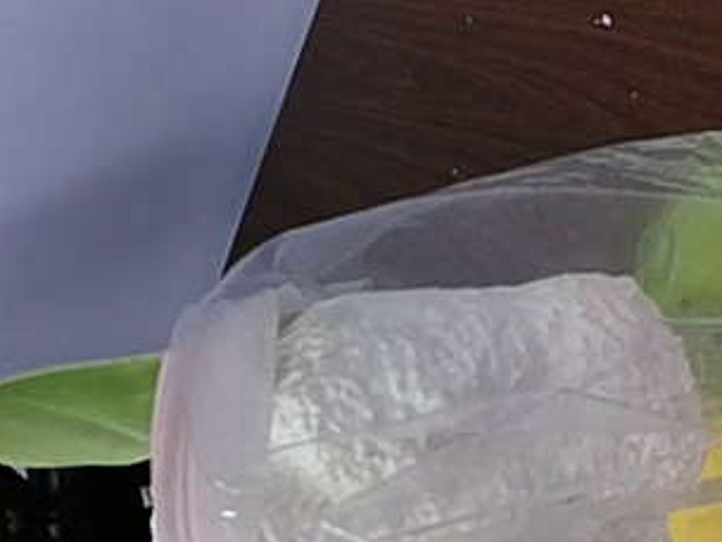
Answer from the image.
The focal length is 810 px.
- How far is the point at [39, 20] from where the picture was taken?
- Around 66.4 centimetres
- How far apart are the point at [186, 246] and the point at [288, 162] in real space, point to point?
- Around 16.7 centimetres
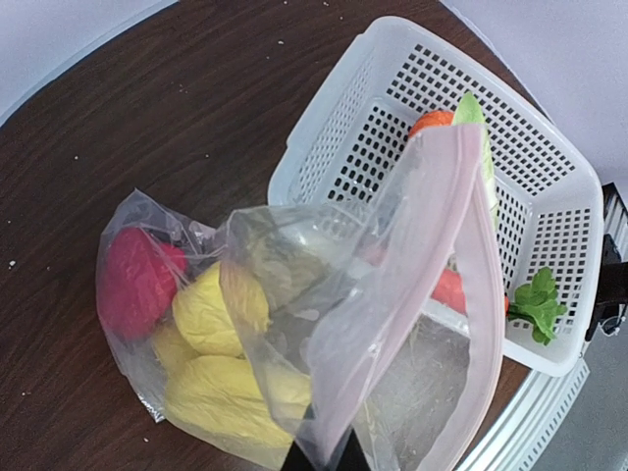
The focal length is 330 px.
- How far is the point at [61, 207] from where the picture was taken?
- Around 27.3 centimetres
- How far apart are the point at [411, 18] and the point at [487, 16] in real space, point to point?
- Around 16.7 centimetres
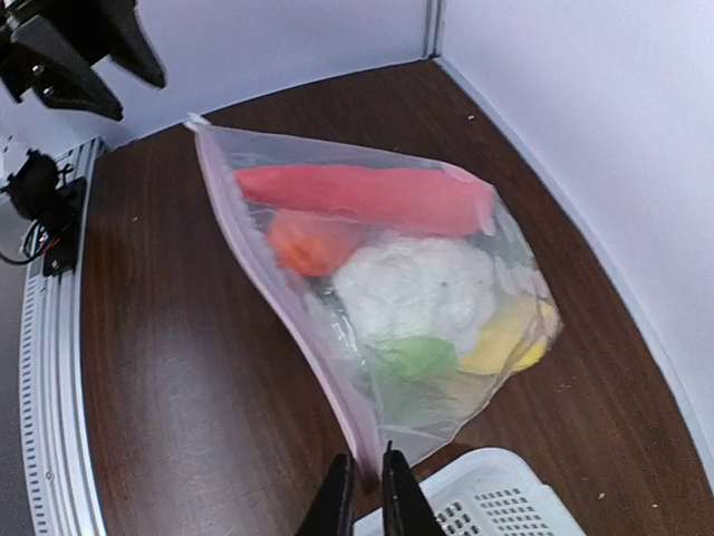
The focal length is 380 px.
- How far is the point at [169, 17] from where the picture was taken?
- Around 47.7 centimetres
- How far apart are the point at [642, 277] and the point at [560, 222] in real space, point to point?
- Around 14.1 centimetres
